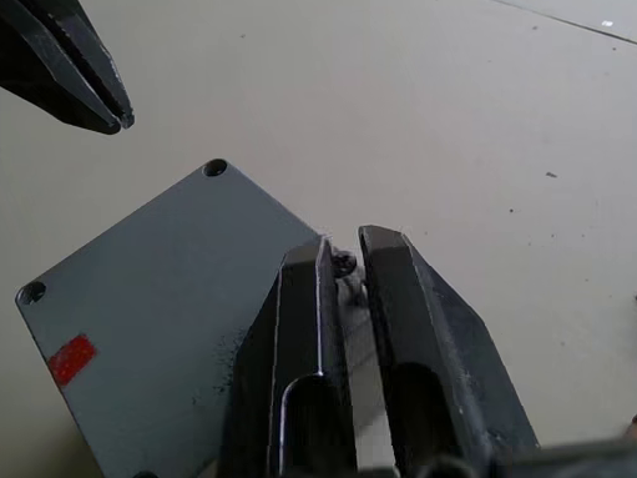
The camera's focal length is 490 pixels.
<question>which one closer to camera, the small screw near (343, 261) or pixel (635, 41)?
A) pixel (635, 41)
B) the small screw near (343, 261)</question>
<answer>B</answer>
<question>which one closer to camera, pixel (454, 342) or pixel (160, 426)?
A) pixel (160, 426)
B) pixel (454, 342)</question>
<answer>B</answer>
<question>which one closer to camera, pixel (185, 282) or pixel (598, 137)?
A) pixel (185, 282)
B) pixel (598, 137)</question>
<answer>A</answer>
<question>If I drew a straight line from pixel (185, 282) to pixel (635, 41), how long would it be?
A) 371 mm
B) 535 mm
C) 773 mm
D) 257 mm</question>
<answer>D</answer>
